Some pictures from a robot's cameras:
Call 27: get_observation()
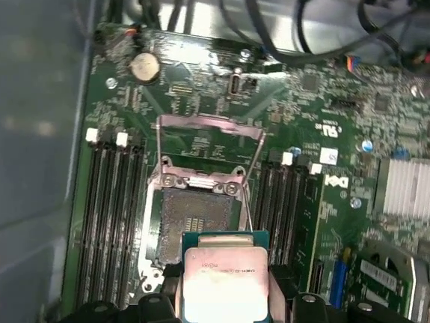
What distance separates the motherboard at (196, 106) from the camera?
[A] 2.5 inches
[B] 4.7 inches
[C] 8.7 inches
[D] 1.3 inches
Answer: C
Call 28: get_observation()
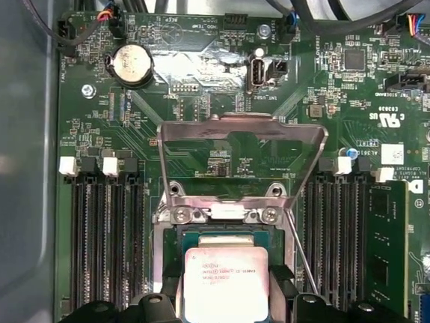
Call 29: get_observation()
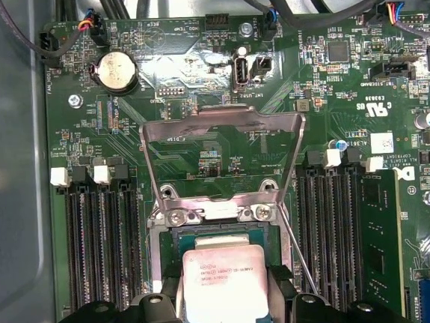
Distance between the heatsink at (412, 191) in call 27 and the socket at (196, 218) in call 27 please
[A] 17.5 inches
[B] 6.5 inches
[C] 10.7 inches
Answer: B
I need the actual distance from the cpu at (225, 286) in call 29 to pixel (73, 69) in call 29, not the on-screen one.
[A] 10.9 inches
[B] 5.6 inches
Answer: B
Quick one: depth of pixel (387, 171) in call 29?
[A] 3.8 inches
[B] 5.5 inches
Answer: B
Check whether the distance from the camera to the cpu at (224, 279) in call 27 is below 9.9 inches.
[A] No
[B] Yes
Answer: B
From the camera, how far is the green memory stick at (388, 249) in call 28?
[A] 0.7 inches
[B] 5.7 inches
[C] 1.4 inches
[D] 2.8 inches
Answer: B
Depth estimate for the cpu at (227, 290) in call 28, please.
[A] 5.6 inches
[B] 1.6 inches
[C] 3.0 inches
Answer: A
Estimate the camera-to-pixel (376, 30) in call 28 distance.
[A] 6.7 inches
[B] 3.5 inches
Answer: A
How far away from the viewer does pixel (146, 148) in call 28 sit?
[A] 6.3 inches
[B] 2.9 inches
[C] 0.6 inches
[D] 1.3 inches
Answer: A
